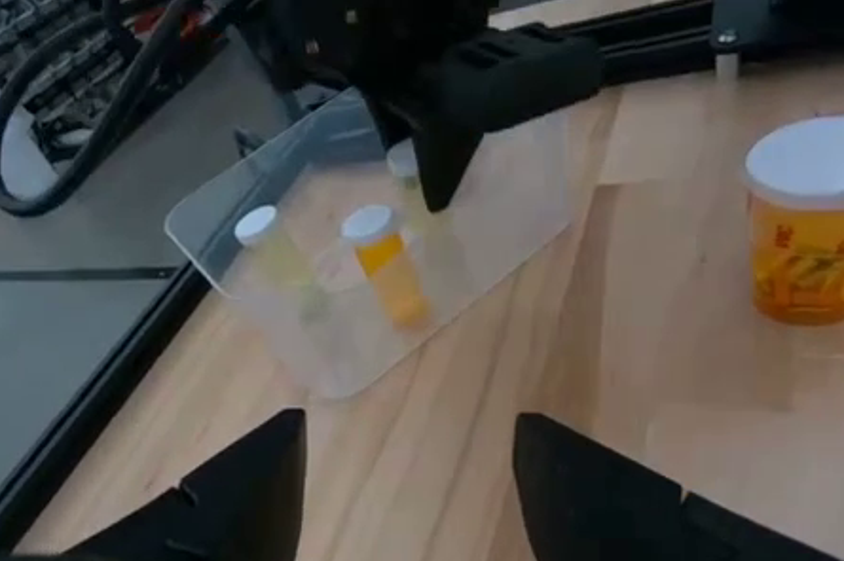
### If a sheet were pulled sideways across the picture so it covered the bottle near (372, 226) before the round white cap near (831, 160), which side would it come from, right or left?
Left.

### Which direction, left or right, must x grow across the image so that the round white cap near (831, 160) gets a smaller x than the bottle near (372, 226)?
Left.

